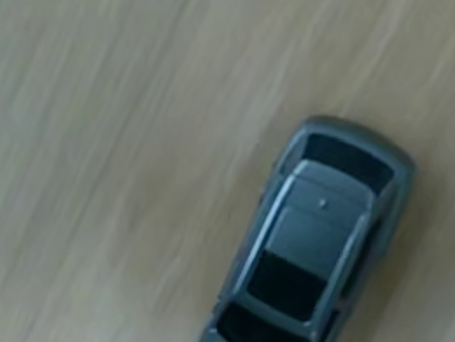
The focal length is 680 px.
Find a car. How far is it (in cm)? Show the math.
Position in the image: (338, 188)
Edges: (241, 247), (358, 299)
Apparent size = sqrt((358 - 241)**2 + (299 - 247)**2) = 128 px
Real size ~ 2.6 cm
Distance from the camera = focal length * real size / apparent size = 680 * 2.6 / 128 = 13.8 cm
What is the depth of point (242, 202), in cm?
15.5
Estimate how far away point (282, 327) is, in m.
0.137
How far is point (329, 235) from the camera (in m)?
0.131
